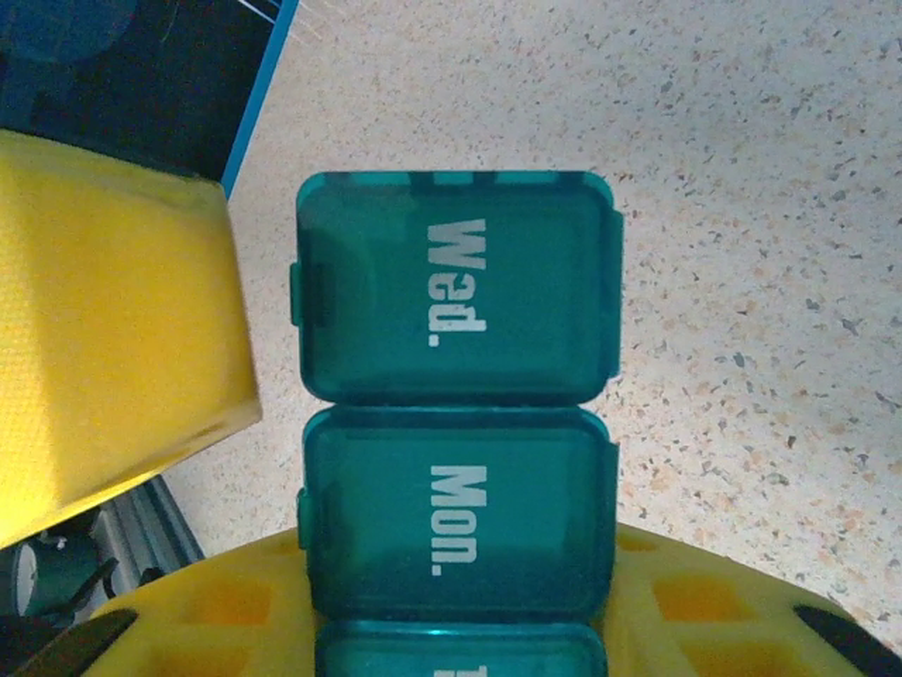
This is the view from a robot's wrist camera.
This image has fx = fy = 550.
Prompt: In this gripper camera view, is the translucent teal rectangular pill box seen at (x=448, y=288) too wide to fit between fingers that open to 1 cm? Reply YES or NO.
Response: YES

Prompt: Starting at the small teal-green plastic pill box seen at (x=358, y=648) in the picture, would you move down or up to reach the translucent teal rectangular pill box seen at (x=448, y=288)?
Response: Up

